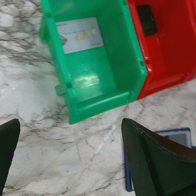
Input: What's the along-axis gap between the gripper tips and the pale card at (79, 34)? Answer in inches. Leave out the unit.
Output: 7.9
